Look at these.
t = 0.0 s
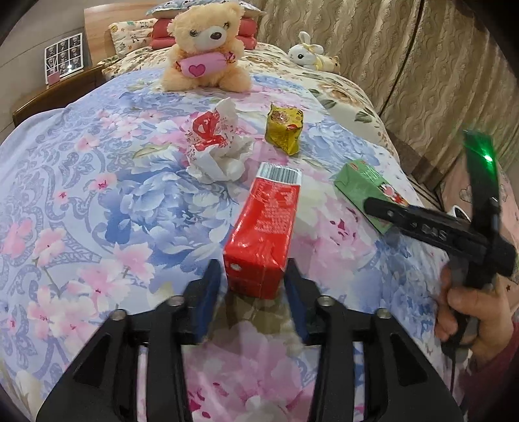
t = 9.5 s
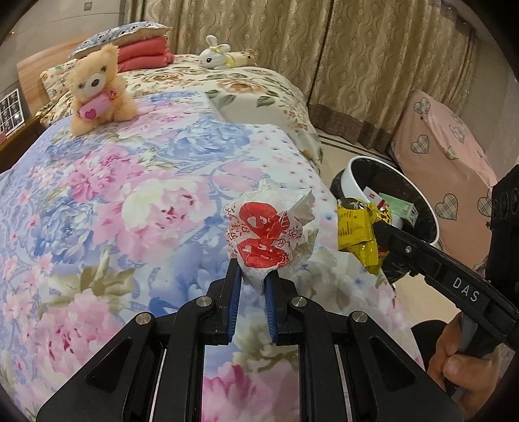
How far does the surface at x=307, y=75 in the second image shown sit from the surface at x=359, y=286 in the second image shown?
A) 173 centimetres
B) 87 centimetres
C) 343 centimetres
A

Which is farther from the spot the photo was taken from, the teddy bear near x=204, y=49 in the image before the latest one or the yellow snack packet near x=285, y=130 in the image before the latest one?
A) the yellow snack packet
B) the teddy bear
B

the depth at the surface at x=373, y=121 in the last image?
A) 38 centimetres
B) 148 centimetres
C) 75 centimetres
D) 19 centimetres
B

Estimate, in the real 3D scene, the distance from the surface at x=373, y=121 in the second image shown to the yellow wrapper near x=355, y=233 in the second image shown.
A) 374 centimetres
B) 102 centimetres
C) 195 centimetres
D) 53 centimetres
C

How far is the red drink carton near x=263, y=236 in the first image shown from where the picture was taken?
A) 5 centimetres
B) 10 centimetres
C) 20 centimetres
B

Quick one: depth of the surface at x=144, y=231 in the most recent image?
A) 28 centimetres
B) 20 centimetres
B

